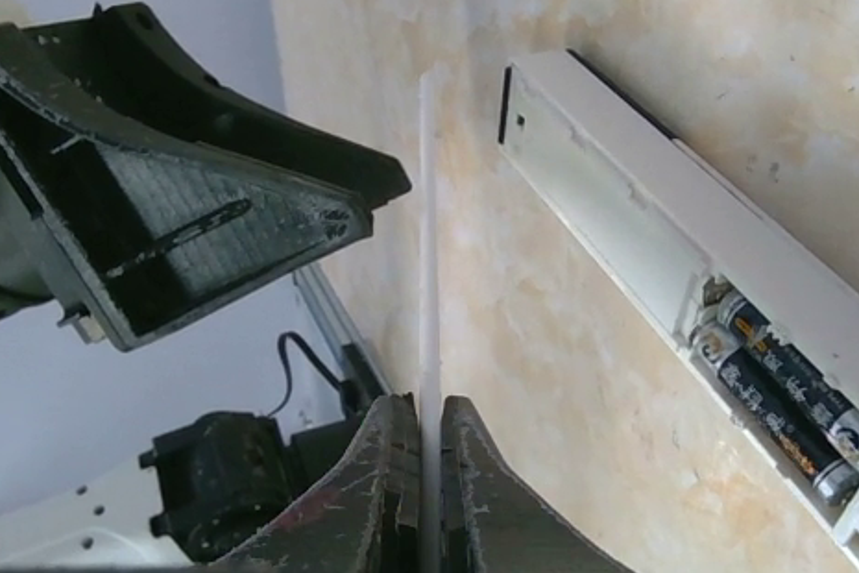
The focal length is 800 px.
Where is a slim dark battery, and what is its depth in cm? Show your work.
Location: (793, 433)
Edge pixels: (724, 357), (848, 494)
Size in the image = sqrt((848 - 724)^2 + (494 - 357)^2) = 185 px
True size: about 3.3 cm
Depth = focal length * true size / size in the image = 800 * 3.3 / 185 = 14.3 cm
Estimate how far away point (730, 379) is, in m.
0.15
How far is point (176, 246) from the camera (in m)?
0.24
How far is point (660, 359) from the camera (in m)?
0.22
